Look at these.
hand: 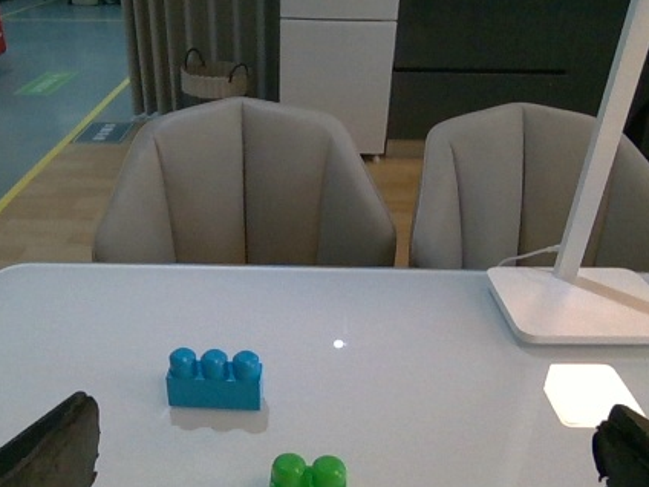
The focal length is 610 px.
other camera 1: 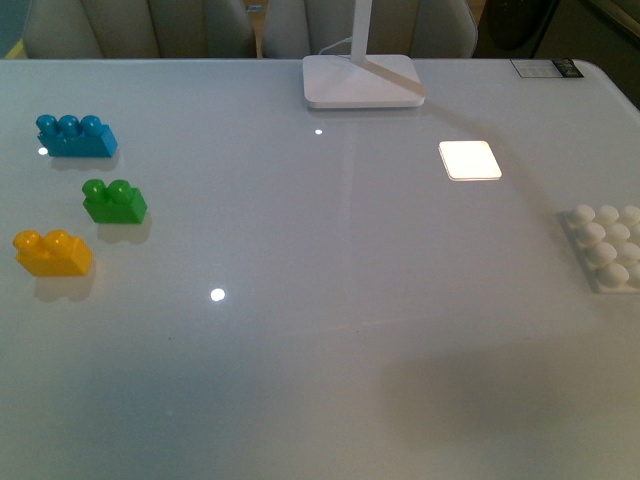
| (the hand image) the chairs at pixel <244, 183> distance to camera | 99.7 centimeters |
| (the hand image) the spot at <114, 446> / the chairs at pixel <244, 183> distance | 52.6 centimeters |
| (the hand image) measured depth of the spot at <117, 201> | 93.8 centimeters |
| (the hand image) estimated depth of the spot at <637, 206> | 101.1 centimeters |
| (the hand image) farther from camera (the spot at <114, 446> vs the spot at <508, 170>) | the spot at <508, 170> |
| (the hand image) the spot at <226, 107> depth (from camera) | 99.4 centimeters |
